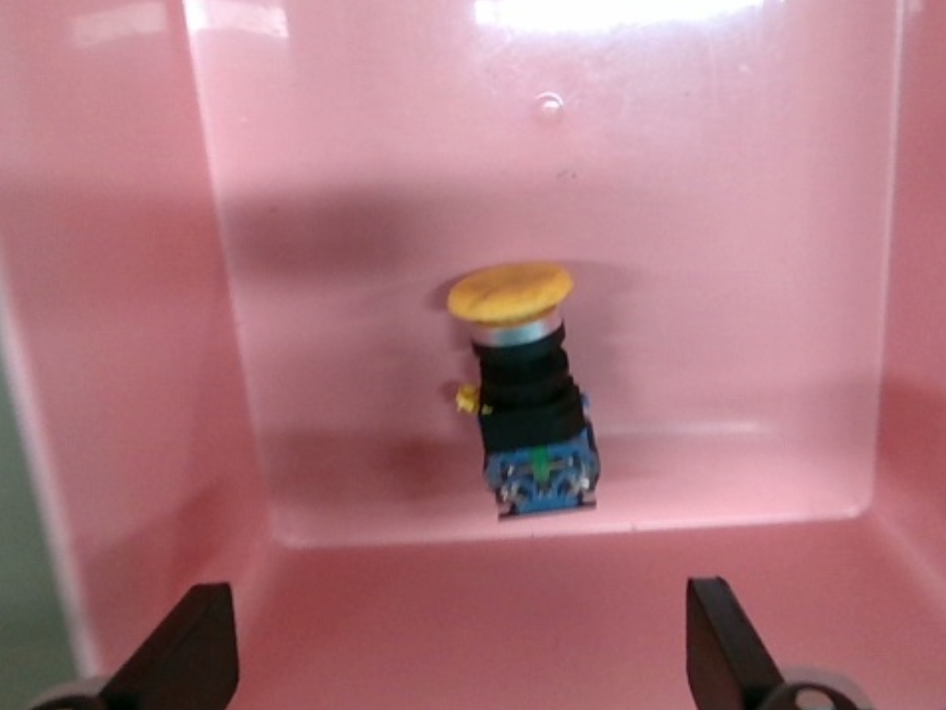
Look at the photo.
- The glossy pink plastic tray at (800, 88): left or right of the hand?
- Right
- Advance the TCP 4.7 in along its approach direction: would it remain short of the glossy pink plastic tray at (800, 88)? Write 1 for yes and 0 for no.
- 0
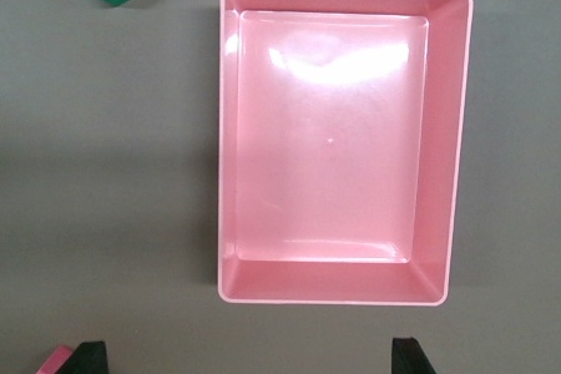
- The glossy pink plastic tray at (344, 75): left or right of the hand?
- Right
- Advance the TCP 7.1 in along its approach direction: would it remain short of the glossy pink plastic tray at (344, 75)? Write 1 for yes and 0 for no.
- 1
